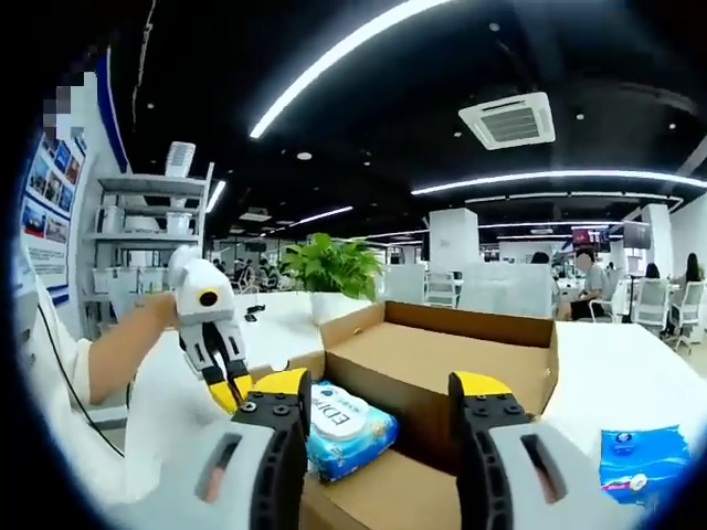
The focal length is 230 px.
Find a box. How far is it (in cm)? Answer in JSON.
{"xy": [393, 352], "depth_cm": 30.5}
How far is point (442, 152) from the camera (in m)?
2.983
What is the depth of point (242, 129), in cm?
230.5
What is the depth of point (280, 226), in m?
5.256
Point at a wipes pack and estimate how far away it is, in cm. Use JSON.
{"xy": [349, 433], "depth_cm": 17.8}
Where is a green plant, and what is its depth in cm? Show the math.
Location: (327, 265)
Edges: (327, 292), (335, 240)
Size in pixels = √((335 - 327)² + (292 - 240)²) = 53 px
Actual size ≈ 18.1 cm
Distance from the camera = focal length × actual size / size in pixels = 230 × 18.1 / 53 = 78.5 cm
